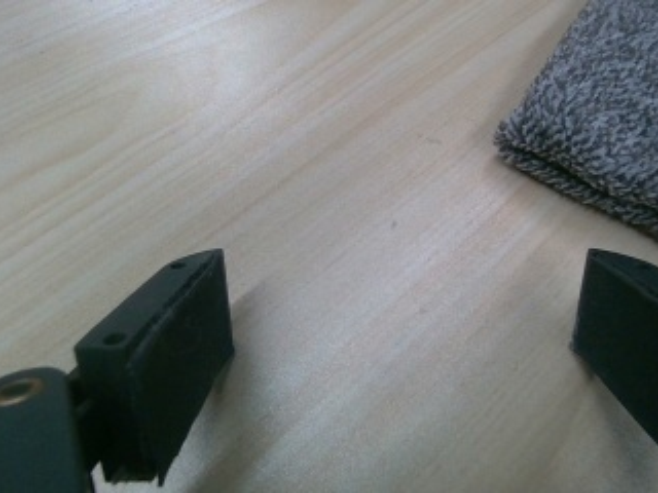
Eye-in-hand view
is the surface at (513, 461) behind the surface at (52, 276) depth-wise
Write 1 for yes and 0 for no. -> 0
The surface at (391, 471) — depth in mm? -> About 92 mm
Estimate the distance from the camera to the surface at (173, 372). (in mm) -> About 71 mm
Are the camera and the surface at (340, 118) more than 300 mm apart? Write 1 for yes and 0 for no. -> 0
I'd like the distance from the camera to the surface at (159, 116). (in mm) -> About 143 mm
